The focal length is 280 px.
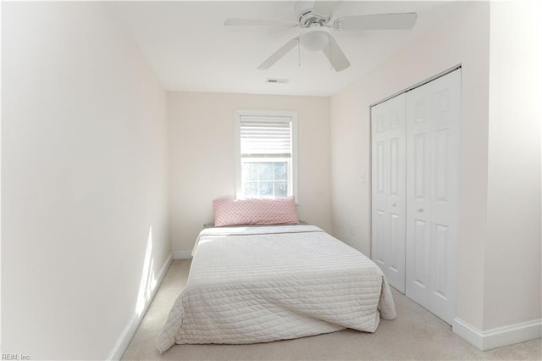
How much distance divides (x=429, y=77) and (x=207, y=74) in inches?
87.5

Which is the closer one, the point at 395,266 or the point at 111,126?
the point at 111,126

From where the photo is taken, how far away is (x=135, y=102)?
2.33 metres

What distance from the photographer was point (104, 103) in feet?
5.58

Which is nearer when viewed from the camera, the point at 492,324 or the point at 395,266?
the point at 492,324

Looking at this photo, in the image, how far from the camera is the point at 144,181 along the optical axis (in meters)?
2.56

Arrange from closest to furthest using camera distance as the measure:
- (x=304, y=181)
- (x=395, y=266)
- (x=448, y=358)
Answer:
(x=448, y=358) → (x=395, y=266) → (x=304, y=181)

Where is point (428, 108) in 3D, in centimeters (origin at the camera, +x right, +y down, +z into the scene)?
(130, -60, 231)

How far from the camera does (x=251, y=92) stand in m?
3.91

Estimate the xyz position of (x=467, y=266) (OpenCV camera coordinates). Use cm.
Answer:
(137, 60, 195)

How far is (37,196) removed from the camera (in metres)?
1.07

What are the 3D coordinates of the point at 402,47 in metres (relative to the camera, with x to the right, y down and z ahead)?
(1.18, -1.20, 2.51)

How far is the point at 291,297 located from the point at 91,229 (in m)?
1.31

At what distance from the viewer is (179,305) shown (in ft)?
6.13

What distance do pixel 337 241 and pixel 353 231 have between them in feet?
3.10

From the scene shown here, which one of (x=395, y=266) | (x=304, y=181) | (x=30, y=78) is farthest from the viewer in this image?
(x=304, y=181)

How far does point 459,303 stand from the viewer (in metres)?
2.01

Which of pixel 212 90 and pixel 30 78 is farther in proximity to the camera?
pixel 212 90

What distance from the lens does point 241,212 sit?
367 cm

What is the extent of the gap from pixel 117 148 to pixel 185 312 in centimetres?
119

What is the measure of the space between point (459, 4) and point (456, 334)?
2.29m

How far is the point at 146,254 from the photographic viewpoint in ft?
8.36

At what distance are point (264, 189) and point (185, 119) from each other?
1.47 meters
